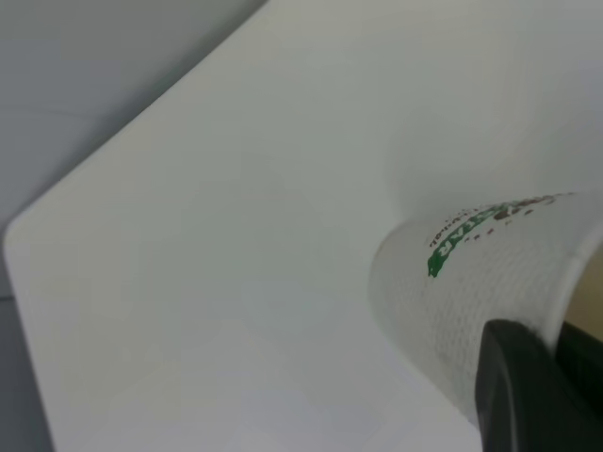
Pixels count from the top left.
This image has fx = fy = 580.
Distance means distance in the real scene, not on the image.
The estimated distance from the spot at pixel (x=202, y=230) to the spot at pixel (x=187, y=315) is 7.0 cm.
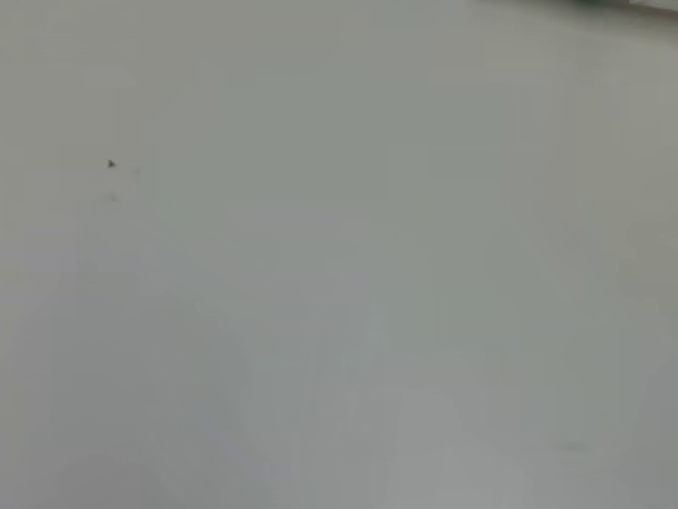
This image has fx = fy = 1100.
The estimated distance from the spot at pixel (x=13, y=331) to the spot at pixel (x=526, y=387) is 24.0 cm.
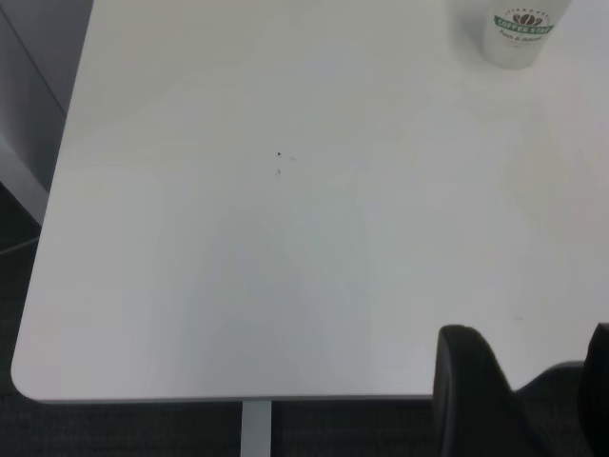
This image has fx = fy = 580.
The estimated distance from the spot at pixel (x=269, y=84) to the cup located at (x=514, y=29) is 25.1 cm.
